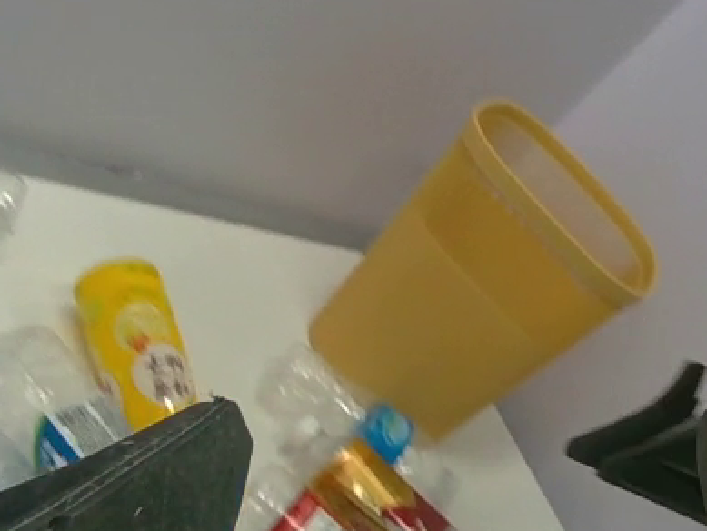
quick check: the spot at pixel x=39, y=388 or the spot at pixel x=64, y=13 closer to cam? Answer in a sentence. In the depth comparison of the spot at pixel x=39, y=388 and the spot at pixel x=64, y=13, the closer one is the spot at pixel x=39, y=388.
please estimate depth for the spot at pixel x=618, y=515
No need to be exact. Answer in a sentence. From the lens, the spot at pixel x=618, y=515 is about 912 mm away.
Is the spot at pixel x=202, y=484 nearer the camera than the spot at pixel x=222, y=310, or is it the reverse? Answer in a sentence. Comparing how far the spot at pixel x=202, y=484 and the spot at pixel x=222, y=310 are from the camera, the nearer is the spot at pixel x=202, y=484.
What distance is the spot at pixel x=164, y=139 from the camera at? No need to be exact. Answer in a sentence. Measured from the camera, the spot at pixel x=164, y=139 is 857 mm away.
